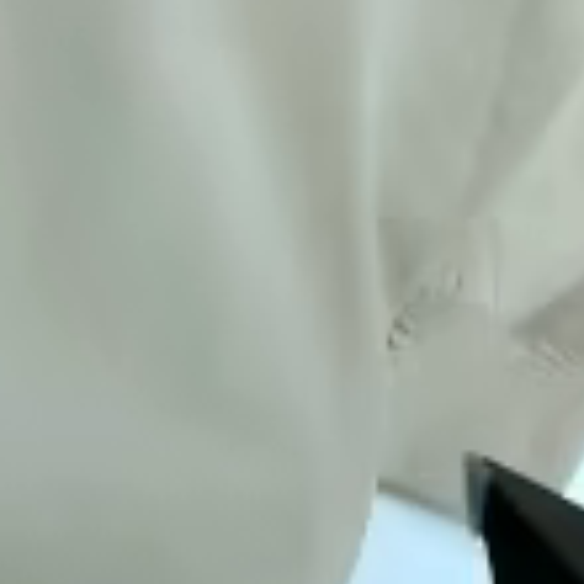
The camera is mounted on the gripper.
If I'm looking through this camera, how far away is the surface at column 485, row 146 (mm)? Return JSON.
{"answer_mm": 381}
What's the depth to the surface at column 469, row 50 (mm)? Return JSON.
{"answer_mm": 371}
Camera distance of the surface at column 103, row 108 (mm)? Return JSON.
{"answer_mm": 310}
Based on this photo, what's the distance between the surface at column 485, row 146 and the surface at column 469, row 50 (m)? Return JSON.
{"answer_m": 0.029}
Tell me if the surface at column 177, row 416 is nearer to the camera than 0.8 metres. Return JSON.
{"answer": true}
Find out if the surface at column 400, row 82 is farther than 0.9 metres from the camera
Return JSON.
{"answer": false}
